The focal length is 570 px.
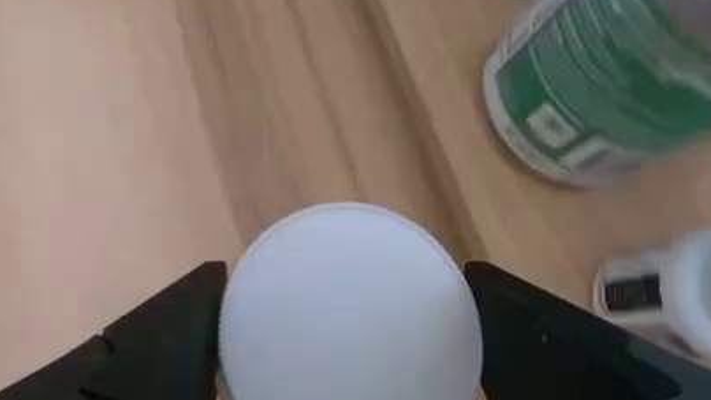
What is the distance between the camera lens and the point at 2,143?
20.4 centimetres

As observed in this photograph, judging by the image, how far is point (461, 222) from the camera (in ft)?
0.644

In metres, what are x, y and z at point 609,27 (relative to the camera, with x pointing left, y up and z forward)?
(-0.058, 0.040, 0.135)

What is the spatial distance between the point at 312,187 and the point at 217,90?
5.6 centimetres

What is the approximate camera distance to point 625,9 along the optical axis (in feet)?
0.427

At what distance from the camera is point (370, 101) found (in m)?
0.241

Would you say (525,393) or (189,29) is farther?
(189,29)

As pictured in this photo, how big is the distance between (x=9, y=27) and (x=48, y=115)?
43 millimetres

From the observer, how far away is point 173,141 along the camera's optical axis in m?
0.218

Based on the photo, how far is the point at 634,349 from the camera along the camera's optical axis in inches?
2.93

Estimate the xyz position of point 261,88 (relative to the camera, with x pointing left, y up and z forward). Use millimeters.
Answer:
(39, 46, 232)

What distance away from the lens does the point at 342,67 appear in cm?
24.2

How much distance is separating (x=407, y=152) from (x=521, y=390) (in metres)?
0.158

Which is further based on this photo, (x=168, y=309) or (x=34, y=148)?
(x=34, y=148)

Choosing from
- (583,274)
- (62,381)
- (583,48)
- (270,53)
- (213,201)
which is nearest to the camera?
(62,381)

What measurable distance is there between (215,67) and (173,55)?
0.018 metres

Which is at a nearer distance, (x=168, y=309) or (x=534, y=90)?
(x=168, y=309)

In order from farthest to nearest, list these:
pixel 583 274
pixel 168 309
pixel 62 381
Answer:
1. pixel 583 274
2. pixel 168 309
3. pixel 62 381

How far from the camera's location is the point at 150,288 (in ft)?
0.665

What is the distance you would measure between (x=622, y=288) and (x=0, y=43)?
0.791 ft

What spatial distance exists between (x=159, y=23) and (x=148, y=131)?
0.159 feet

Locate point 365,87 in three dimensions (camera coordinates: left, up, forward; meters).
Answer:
(-0.003, 0.048, 0.242)

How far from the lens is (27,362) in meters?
0.187
